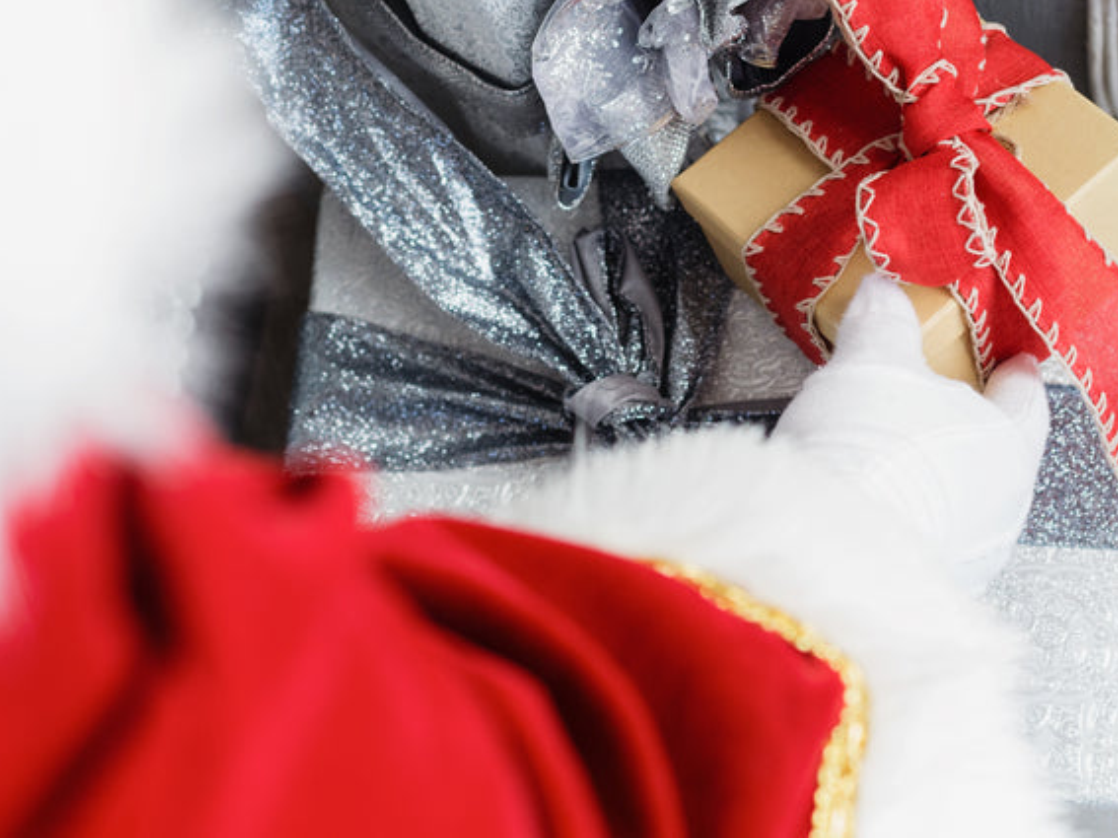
**Let me know the depth of the red ribbon with white stitching at (945, 170). Report lengths in centimeters. Reply in plain English.**
About 80cm.

**Give an estimate of the distance between the kraft paper gift box at (1036, 140) and the red ribbon with white stitching at (945, 170). Report lengths in centimeters. Reply in plain English.**
Approximately 5cm.

**What's the camera depth reading for the ribbon tail at (1081, 306) (centimeters)? Reply in plain English.**
82cm or so.

